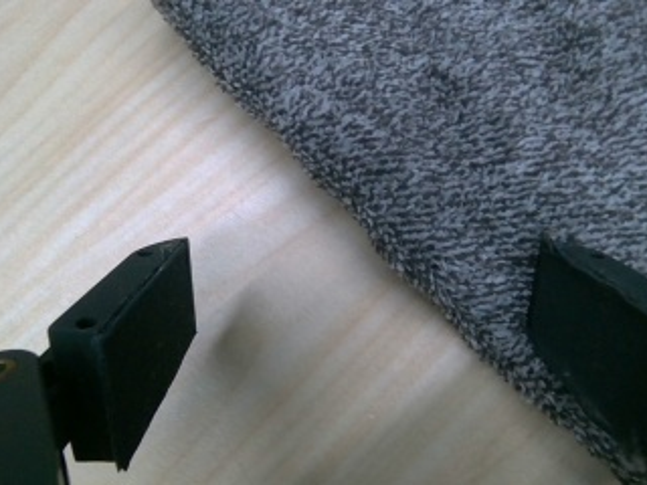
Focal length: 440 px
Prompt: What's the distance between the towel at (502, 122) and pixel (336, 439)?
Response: 8.0 cm

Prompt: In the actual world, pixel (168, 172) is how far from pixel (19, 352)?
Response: 7.1 cm

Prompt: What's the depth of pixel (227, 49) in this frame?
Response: 10.2 cm

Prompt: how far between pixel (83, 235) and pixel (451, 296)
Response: 10.1 cm

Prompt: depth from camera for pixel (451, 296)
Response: 8.7 cm

